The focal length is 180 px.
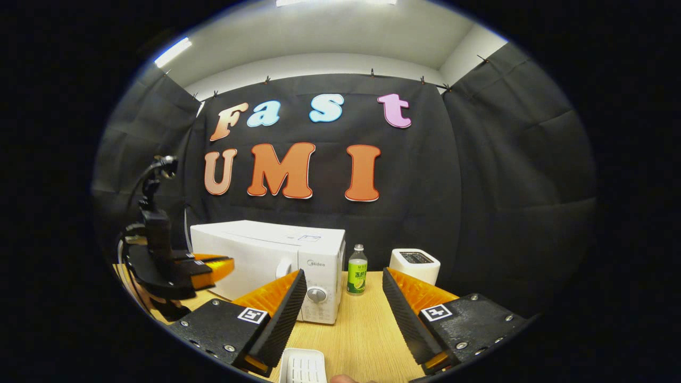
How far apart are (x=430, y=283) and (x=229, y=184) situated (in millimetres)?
1042

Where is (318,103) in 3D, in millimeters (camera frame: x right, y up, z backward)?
(-130, 589, -817)

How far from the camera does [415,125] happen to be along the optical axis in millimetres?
798

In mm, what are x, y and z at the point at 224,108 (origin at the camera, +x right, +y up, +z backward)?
(-861, 730, -854)

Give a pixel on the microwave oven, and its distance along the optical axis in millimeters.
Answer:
(266, 255), 314 millimeters

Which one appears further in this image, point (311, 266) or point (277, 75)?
point (277, 75)

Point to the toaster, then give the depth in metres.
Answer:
(415, 265), 0.397 metres

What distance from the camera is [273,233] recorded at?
436 mm

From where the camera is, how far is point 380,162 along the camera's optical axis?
0.781 m

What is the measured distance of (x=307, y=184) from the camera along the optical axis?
2.563 ft

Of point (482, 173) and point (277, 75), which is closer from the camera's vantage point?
point (482, 173)

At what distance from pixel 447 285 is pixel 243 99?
1.854 metres

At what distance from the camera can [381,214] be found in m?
0.768

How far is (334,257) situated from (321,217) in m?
0.483

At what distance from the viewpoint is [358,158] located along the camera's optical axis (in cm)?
78.3

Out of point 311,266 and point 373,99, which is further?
point 373,99

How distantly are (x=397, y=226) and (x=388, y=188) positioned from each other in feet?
0.680

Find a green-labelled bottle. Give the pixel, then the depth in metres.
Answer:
(358, 269), 0.477 metres

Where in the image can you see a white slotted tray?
(303, 367)

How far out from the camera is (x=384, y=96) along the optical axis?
81.8 centimetres

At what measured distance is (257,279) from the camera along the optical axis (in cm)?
31.4
